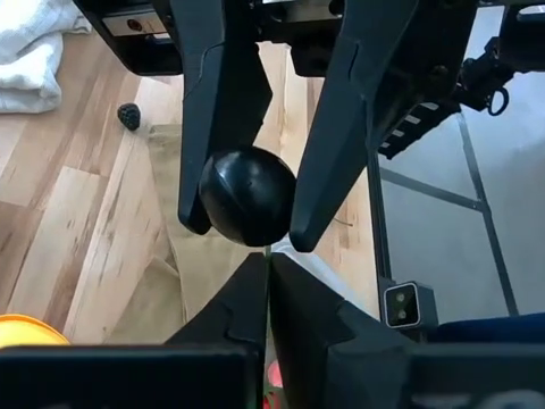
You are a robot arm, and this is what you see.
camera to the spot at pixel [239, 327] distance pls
Estimated at 6.2 centimeters.
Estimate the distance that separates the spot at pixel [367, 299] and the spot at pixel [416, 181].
roughly 180.9 centimeters
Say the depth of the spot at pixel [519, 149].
It's roughly 279.0 centimeters from the lens.
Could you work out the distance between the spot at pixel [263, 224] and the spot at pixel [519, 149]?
Approximately 325.2 centimeters.
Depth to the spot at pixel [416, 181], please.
It's 209.1 centimeters away.
